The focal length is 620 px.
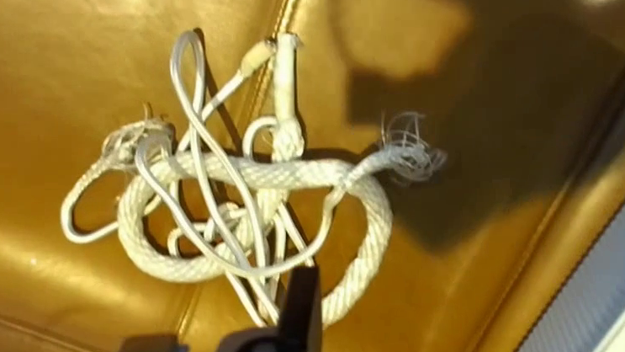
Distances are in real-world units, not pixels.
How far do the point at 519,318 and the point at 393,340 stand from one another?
9.4 centimetres

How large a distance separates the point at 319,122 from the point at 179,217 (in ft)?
0.39

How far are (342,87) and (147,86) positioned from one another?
13.6 cm

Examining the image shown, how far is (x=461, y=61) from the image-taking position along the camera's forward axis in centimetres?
40.3

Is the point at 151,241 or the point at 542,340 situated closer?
the point at 542,340

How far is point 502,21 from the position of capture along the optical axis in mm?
392

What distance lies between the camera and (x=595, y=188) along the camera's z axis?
1.284 ft

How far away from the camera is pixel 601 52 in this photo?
381 mm

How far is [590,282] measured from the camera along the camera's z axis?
0.36 m

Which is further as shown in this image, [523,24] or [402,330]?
[402,330]

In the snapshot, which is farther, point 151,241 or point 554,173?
point 151,241

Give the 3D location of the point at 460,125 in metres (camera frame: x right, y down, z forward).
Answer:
(0.100, -0.034, 0.411)

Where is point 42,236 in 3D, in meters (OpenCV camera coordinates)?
(-0.199, 0.046, 0.483)

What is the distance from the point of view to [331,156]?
43.5 cm

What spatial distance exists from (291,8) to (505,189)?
0.19 metres

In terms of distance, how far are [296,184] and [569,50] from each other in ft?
0.65

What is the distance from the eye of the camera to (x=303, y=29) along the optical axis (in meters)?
0.42

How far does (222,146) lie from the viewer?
448 millimetres

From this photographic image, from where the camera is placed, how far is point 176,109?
449mm

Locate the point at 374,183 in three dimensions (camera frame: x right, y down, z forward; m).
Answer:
(0.042, 0.005, 0.413)

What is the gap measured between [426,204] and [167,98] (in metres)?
0.19
